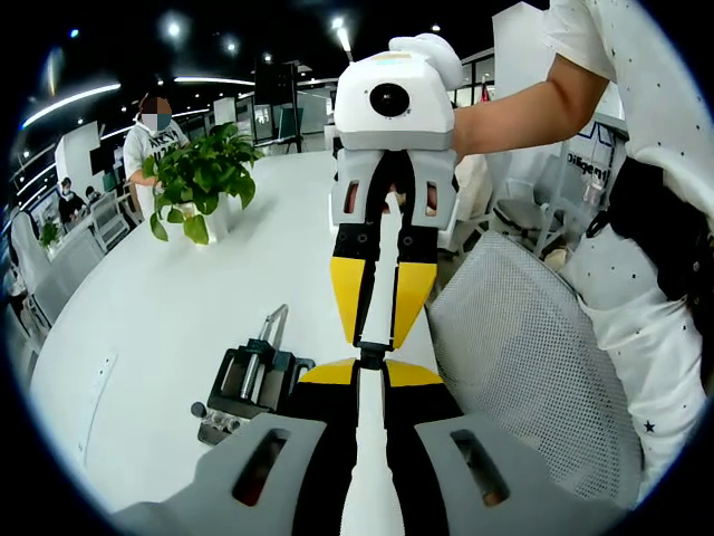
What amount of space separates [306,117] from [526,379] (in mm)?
5884

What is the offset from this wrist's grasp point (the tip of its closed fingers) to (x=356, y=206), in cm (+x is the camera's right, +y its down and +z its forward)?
(-1.0, -9.3, 3.1)

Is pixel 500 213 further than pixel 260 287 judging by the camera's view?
Yes

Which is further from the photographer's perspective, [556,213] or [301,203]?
[556,213]

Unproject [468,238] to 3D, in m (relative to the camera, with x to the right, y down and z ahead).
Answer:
(0.495, -0.112, 1.088)

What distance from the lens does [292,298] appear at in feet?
1.28

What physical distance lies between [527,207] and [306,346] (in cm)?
190.4

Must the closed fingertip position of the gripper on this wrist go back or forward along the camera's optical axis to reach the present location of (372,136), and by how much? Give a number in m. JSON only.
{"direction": "forward", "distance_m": 0.027}

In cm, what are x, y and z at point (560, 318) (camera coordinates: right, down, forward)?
(19.4, 5.8, 17.3)

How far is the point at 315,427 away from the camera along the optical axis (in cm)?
5.5

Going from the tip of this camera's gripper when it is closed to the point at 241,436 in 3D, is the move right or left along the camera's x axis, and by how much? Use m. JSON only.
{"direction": "left", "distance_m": 0.039}

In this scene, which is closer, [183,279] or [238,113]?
[183,279]

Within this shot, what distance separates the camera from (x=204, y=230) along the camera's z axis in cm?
49.2

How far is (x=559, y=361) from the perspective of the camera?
16.2 centimetres

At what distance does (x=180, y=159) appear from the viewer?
1.314ft

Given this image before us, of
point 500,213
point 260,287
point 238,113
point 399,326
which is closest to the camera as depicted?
point 399,326

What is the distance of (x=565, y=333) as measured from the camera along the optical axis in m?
0.16

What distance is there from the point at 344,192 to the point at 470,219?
3.137ft

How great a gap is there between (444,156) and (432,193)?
3.1cm

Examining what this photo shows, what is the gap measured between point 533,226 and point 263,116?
527.1cm

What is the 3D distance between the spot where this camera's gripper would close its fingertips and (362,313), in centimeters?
3.3

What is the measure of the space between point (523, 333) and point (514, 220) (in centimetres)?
162.1

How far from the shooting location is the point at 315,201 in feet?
2.44

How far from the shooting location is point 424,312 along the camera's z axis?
36.1cm

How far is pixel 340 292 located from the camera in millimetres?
131

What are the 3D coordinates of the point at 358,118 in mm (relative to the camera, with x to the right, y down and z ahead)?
(-5, -89, 129)

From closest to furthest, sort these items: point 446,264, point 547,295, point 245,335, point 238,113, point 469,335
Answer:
point 547,295
point 469,335
point 245,335
point 446,264
point 238,113
